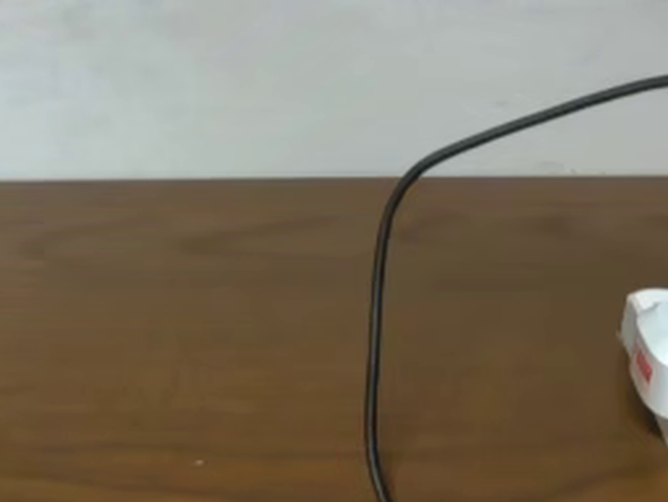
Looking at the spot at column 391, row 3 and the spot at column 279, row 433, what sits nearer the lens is the spot at column 279, row 433.
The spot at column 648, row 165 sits 60 centimeters from the camera.
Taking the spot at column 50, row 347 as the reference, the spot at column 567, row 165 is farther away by 17 centimeters.
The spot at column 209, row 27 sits 58 centimeters from the camera.
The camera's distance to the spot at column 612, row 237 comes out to 52 centimeters.
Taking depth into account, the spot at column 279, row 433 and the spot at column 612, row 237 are 26 centimeters apart.
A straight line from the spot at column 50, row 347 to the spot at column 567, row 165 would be 37 centimeters long.
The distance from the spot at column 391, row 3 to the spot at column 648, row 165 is 22 centimeters.
